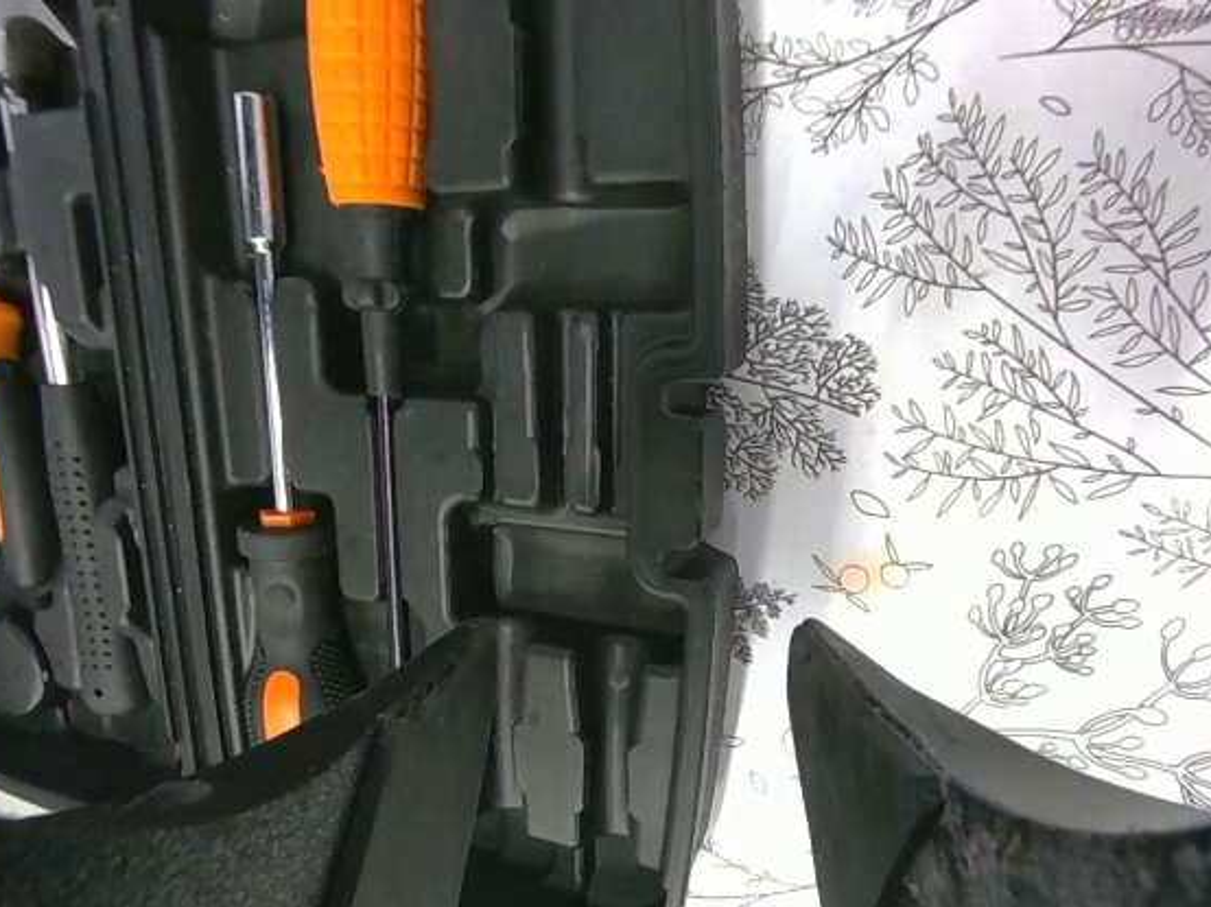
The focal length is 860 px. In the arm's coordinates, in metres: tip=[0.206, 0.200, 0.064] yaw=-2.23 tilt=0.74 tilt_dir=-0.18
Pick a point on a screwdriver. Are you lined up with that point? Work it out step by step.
Screwdriver: pixel (366, 44)
Where the gripper would land if lowered vertically: (697, 594)
Error right in the image ~ -0.072 m
Error up in the image ~ 0.110 m
Image right, in the arm's axes = (cos(yaw), sin(yaw)) = (cos(-2.23), sin(-2.23)) = (-0.612, -0.790)
Image up, in the arm's axes = (-sin(yaw), cos(yaw)) = (0.790, -0.612)
Move = error right * image right + error up * image up = -0.072 * (-0.612, -0.790) + 0.110 * (0.790, -0.612) = (0.131, -0.010) m
Target = tip + move = (0.206, 0.200) + (0.131, -0.010) = (0.337, 0.190) m
Length of the move = sqrt(0.131**2 + (-0.010)**2) = 0.131 m
Lined up (within 0.02 m)? 0.131 >= 0.02, so no
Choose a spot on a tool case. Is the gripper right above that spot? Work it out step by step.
Tool case: pixel (575, 267)
Where the gripper would land if lowered vertically: (697, 594)
Error right in the image ~ -0.032 m
Error up in the image ~ 0.066 m
Image right, in the arm's axes = (cos(yaw), sin(yaw)) = (cos(-2.23), sin(-2.23)) = (-0.612, -0.790)
Image up, in the arm's axes = (-sin(yaw), cos(yaw)) = (0.790, -0.612)
Move = error right * image right + error up * image up = -0.032 * (-0.612, -0.790) + 0.066 * (0.790, -0.612) = (0.072, -0.015) m
Target = tip + move = (0.206, 0.200) + (0.072, -0.015) = (0.278, 0.185) m
Length of the move = sqrt(0.072**2 + (-0.015)**2) = 0.074 m
Lined up (within 0.02 m)? 0.074 >= 0.02, so no
